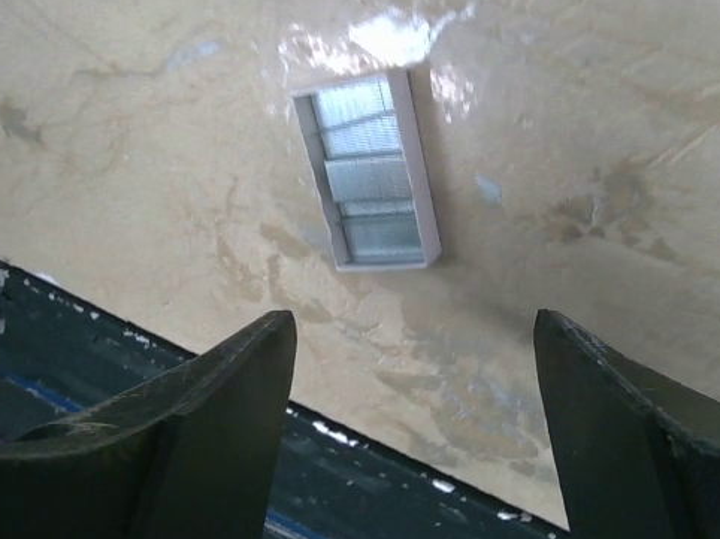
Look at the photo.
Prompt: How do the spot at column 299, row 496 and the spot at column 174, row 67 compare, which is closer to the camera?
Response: The spot at column 174, row 67 is nearer the lens.

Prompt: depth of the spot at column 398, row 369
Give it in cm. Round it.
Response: 20 cm.

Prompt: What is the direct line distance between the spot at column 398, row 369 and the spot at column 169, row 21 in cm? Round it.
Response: I'd say 13 cm.

